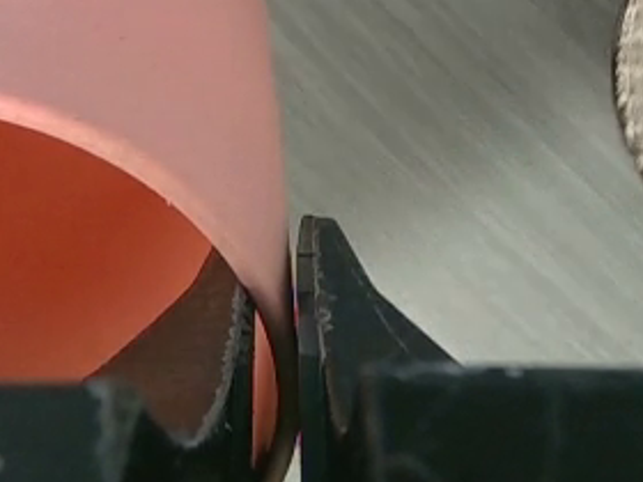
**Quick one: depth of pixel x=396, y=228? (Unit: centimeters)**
32.2 cm from the camera.

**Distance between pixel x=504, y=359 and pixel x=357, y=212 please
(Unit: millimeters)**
~74 mm

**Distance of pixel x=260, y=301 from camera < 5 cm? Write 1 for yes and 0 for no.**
0

